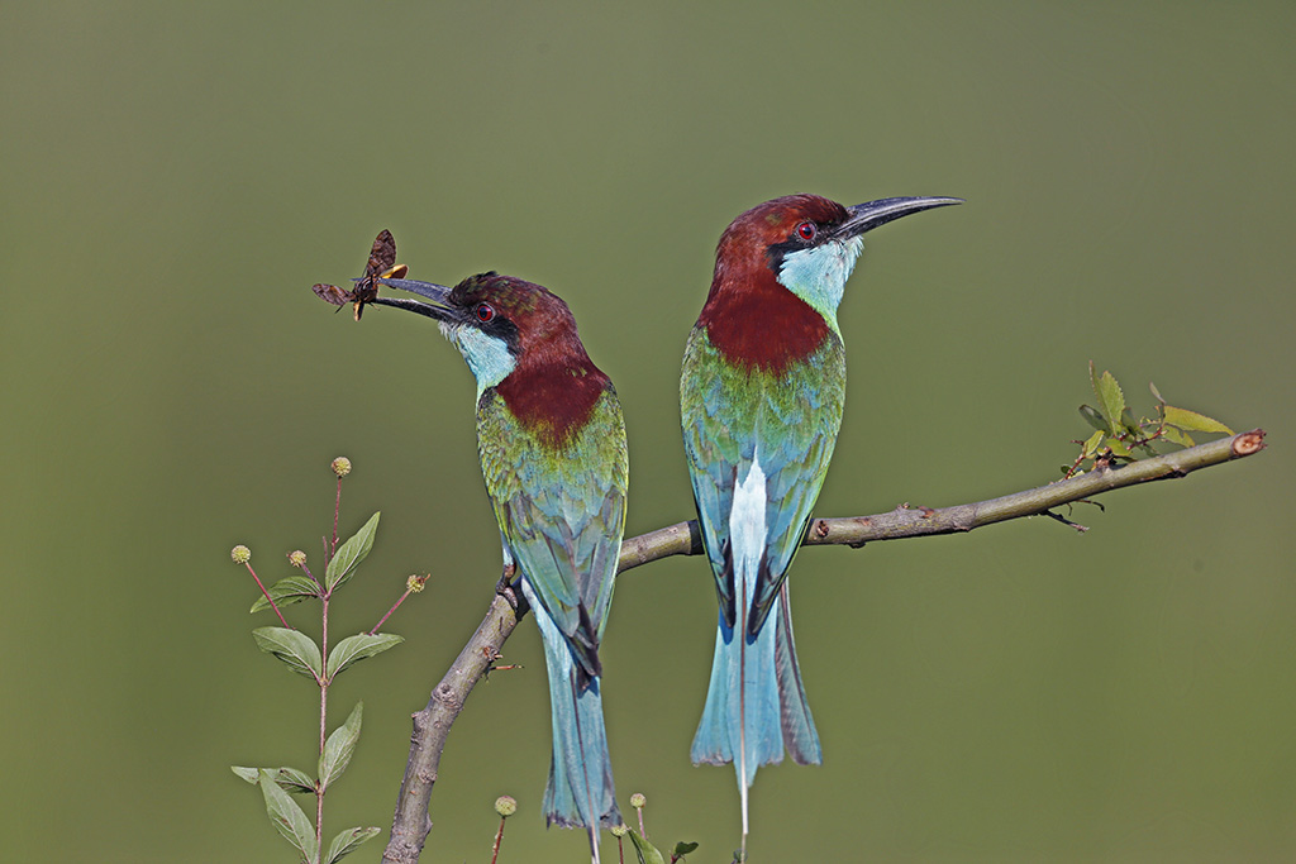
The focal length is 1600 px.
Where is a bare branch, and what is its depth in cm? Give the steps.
Position in the image: (962, 511)
Edge pixels: (619, 563), (1262, 444)
Apparent size = √((1262 − 619)² + (563 − 444)²) = 654 px
True size ≈ 21.0 cm
Distance = focal length × true size ÷ apparent size = 1600 × 21.0 ÷ 654 = 51.4 cm
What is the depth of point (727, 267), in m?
0.622
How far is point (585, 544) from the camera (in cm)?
54.6
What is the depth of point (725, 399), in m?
0.576
